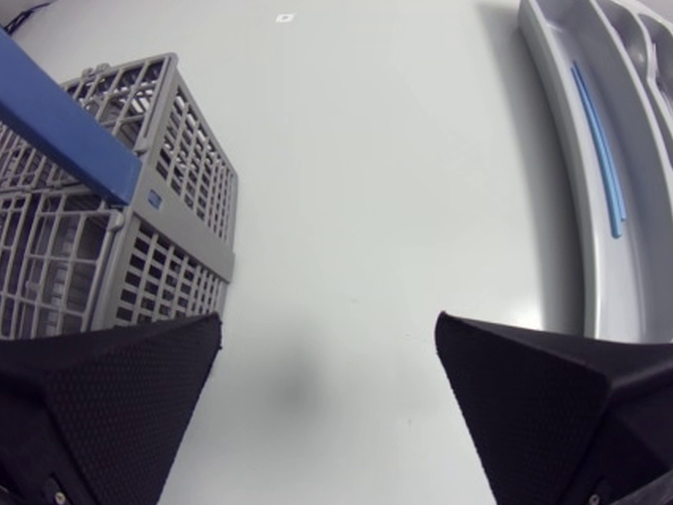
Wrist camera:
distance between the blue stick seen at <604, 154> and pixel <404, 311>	21.1 centimeters
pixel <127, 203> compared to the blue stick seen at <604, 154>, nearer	pixel <127, 203>
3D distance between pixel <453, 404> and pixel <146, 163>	20.2 centimeters
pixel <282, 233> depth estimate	23.6 centimeters
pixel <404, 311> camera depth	21.3 centimeters
